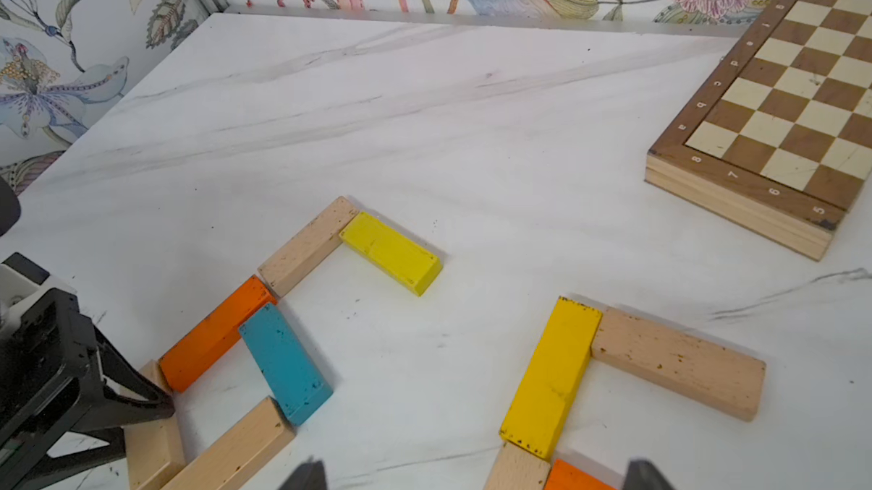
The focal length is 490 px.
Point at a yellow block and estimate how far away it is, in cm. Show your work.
Pixel: (546, 392)
Opposite edges: (523, 448), (580, 304)
Apparent span = sqrt((580 - 523)^2 + (448 - 304)^2) = 155 px
True span ≈ 8.8 cm
Depth = focal length * true span / apparent span = 490 * 8.8 / 155 = 27.8 cm
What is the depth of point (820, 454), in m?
0.250
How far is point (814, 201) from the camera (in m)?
0.297
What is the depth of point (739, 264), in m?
0.318
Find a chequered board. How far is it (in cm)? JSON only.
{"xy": [802, 103], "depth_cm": 34.3}
